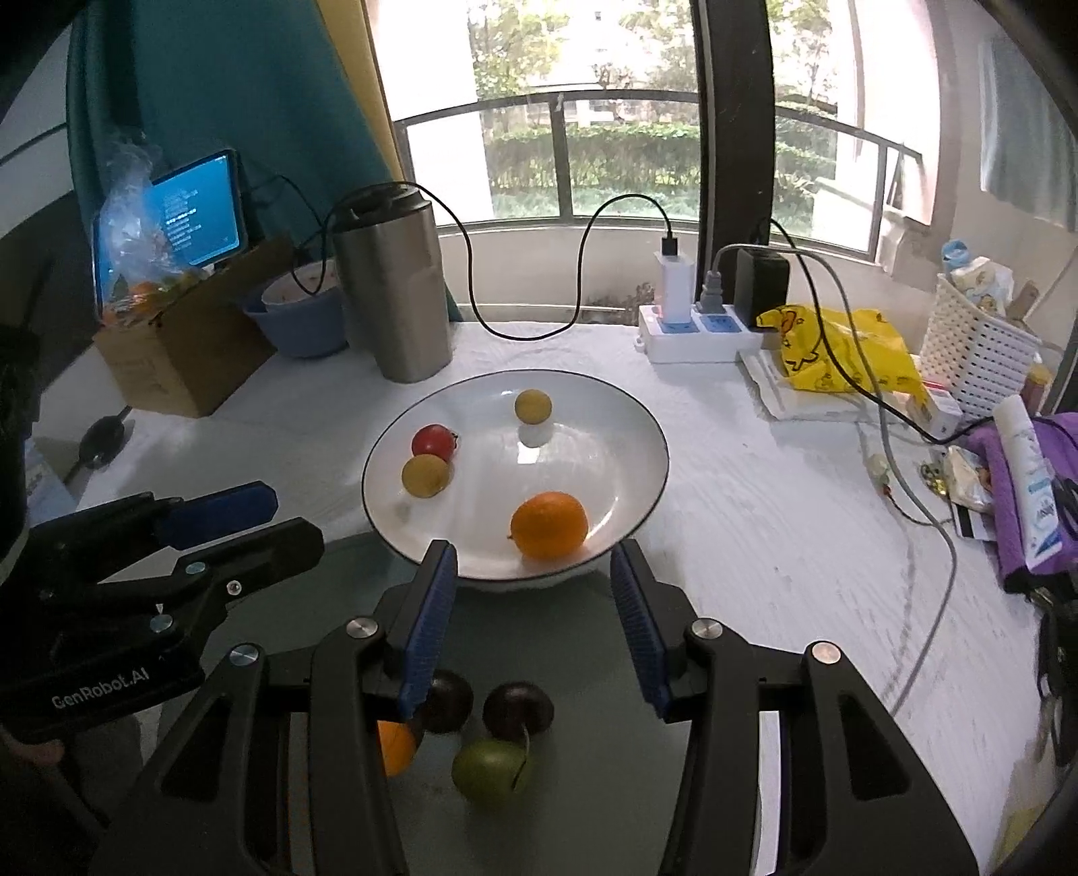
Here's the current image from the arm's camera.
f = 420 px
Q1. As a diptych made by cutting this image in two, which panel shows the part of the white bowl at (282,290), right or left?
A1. Left

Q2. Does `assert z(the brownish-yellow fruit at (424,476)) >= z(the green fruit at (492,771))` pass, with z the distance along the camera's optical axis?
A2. Yes

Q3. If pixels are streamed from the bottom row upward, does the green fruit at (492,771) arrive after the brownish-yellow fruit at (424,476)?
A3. No

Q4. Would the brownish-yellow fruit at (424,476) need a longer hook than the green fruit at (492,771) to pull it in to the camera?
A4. Yes

